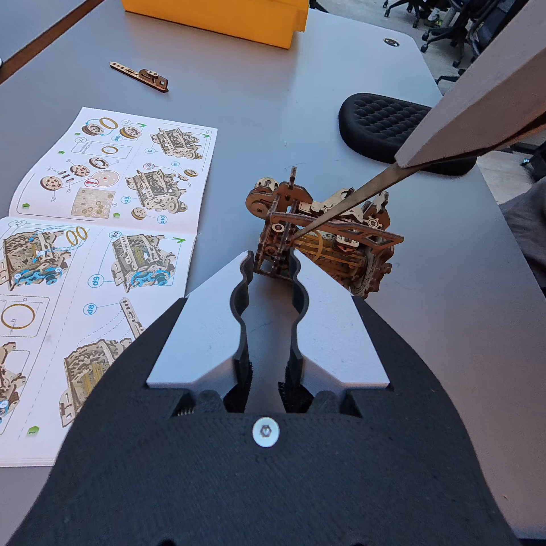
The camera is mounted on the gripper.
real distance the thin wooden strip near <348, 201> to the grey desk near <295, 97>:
0.305 m
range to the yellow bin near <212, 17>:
0.359 m
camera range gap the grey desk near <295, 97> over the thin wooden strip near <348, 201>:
0.216 m
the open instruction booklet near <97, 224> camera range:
0.186 m
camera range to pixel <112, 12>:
0.352 m
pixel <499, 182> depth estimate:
1.653 m
